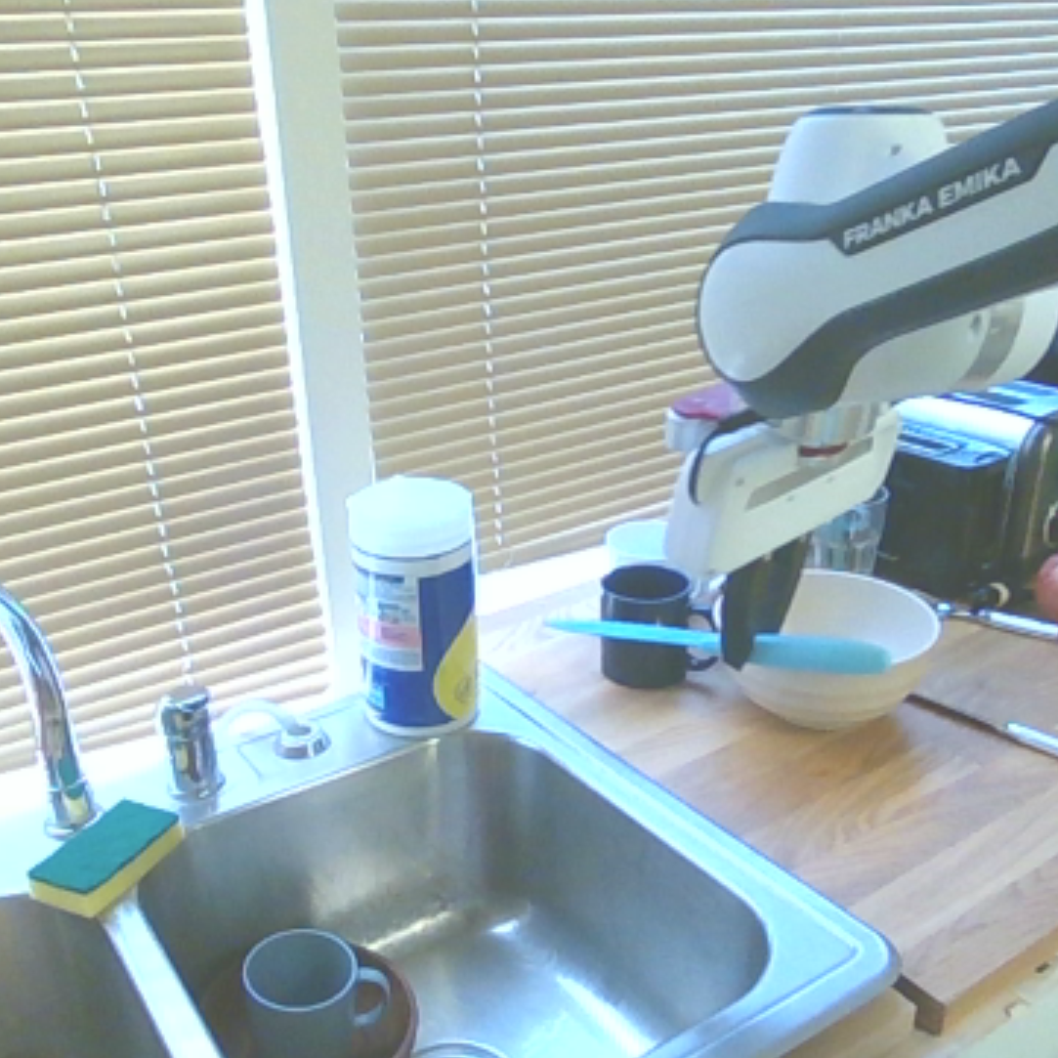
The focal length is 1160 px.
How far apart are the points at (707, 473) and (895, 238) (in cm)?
20.4
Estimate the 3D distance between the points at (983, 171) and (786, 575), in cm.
35.9
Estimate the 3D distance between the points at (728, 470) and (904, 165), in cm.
17.6
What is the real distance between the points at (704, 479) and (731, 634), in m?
0.161
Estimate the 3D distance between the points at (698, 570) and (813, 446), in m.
0.101
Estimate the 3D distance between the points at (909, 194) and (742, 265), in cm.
8.8
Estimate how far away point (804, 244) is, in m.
0.505
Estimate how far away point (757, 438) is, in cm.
67.1
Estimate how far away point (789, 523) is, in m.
0.715
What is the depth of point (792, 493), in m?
0.703
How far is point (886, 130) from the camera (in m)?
0.584
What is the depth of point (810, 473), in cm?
71.2
